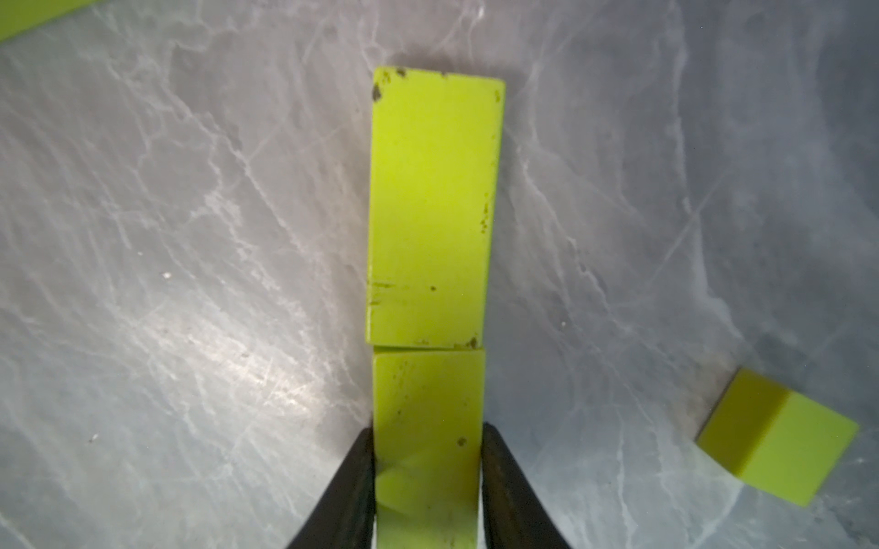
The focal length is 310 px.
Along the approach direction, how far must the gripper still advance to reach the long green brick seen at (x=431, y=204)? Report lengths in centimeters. Around 1.1 centimeters.
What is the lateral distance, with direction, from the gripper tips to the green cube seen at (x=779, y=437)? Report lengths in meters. Right by 0.106 meters.
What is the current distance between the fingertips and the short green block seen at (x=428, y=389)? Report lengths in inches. Around 1.0 inches.
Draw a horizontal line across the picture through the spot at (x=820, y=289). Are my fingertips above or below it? Below.
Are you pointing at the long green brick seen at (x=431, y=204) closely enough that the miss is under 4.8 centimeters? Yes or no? No.
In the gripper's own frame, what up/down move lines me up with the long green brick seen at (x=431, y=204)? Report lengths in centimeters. Up by 6.7 centimeters.
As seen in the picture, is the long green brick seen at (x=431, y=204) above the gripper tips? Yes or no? Yes.
